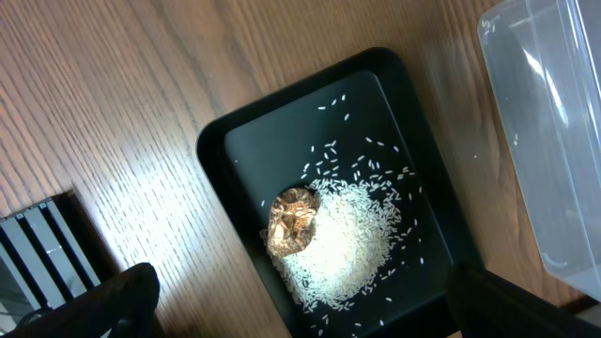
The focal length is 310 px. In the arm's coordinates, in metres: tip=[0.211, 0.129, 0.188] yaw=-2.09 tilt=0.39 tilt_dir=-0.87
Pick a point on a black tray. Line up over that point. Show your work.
Black tray: at (255, 142)
Going straight down, the gripper lands at: (272, 185)
Gap right in the image ≈ -0.016 m
Gap up in the image ≈ 0.042 m
Image right, in the arm's axes = (cos(yaw), sin(yaw)) = (cos(-2.09), sin(-2.09)) = (-0.496, -0.868)
Image up, in the arm's axes = (-sin(yaw), cos(yaw)) = (0.868, -0.496)
Move = gap right × image right + gap up × image up = -0.016 × (-0.496, -0.868) + 0.042 × (0.868, -0.496) = (0.044, -0.007) m
New position = tip + move = (0.211, 0.129) + (0.044, -0.007) = (0.255, 0.122) m
Length of the move = √(0.044² + (-0.007)²) = 0.045 m
Already lined up (within 0.02 m)? 0.045 ≥ 0.02, so no
